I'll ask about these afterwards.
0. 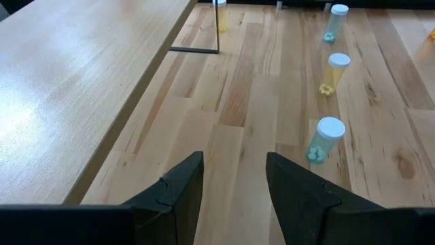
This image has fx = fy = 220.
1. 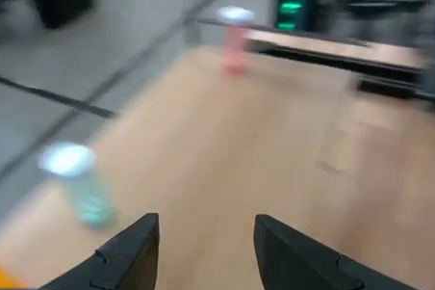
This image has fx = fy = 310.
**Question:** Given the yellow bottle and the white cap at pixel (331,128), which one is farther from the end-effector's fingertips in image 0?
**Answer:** The yellow bottle.

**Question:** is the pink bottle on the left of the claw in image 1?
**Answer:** Nope.

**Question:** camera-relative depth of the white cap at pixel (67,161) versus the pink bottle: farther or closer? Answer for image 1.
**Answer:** Closer.

